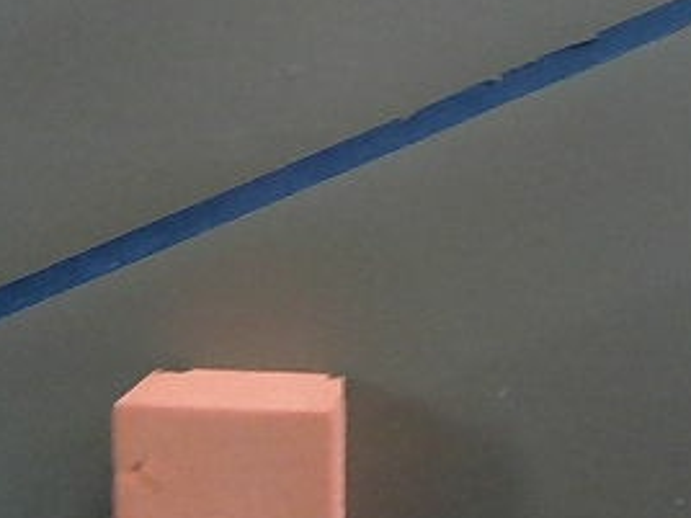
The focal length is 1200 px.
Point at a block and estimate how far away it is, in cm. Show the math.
Pixel: (230, 460)
Edge pixels: (114, 494), (344, 494)
Size in the image = 344 - 114 = 230 px
Physical size ≈ 6.5 cm
Distance from the camera = focal length * physical size / size in the image = 1200 * 6.5 / 230 = 33.9 cm
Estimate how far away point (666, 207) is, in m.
0.39
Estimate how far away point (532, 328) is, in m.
0.40
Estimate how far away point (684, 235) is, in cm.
39.4
